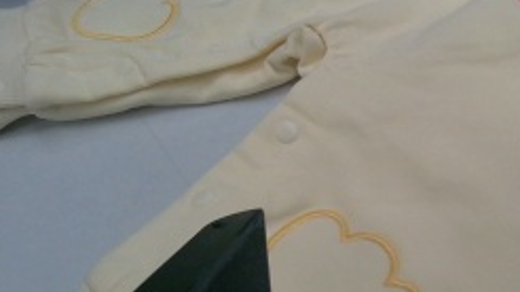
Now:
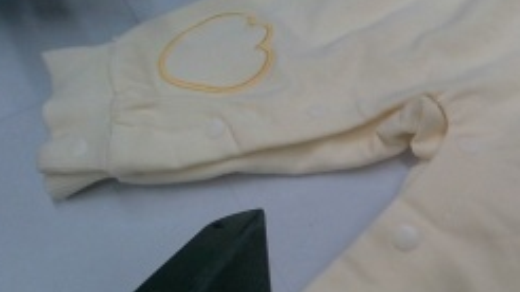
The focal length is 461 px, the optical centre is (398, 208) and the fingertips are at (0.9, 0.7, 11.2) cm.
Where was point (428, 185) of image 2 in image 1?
[306, 91]
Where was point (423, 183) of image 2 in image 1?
[303, 90]
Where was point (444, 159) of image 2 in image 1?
[322, 73]
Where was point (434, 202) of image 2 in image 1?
[311, 103]
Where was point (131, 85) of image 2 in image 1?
[45, 35]
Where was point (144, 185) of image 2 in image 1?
[63, 121]
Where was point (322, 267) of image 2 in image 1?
[217, 159]
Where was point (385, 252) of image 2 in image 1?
[270, 145]
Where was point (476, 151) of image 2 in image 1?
[350, 66]
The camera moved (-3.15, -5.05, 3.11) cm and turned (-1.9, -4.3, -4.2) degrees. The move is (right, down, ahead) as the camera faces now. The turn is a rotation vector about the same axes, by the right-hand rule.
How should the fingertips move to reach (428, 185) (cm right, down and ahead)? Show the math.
Same point in image 1: (306, 91)
Lens distortion: small
With the camera's turn undone = (306, 91) rotated by (1.9, 4.3, 4.2) degrees = (350, 71)
Shift in y = 71 − 185 = -114 px
Pixels from centre = 71 − 208 = -137 px
Depth = (focal length × move down − pixels from centre × move ahead) ÷ shift = (461 × (-5.05) − (-137) × 3.11) ÷ (-114) = (-2328.05 − (-426.07)) ÷ (-114) = -1901.98 ÷ (-114) = 16.7 cm
Right of the camera = (x − centre x) × depth ÷ focal length = (428 − 398) × 16.7 ÷ 461 = 1.1 cm
Down from the camera = (y − centre y) × depth ÷ focal length = (185 − 208) × 16.7 ÷ 461 = -0.8 cm
From the fingertips = (right, down, depth) − fingertips = (1.1, -0.8, 16.7) − (0.9, 0.7, 11.2) = (0.2, -1.5, 5.5) cm
Would closing now pinch that exact spot? no
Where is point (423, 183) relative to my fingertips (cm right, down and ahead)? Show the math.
Same point in image 1: (303, 90)
Lens distortion: small
With the camera's turn undone = (303, 90) rotated by (1.9, 4.3, 4.2) degrees = (347, 70)
Shift in y = 70 − 183 = -113 px
Pixels from centre = 70 − 208 = -138 px
Depth = (focal length × move down − pixels from centre × move ahead) ÷ shift = (461 × (-5.05) − (-138) × 3.11) ÷ (-113) = (-2328.05 − (-429.18)) ÷ (-113) = -1898.87 ÷ (-113) = 16.8 cm
Right of the camera = (x − centre x) × depth ÷ focal length = (423 − 398) × 16.8 ÷ 461 = 0.9 cm
Down from the camera = (y − centre y) × depth ÷ focal length = (183 − 208) × 16.8 ÷ 461 = -0.9 cm
From the fingertips = (right, down, depth) − fingertips = (0.9, -0.9, 16.8) − (0.9, 0.7, 11.2) = (0.0, -1.6, 5.6) cm
Would closing now pinch that exact spot? no
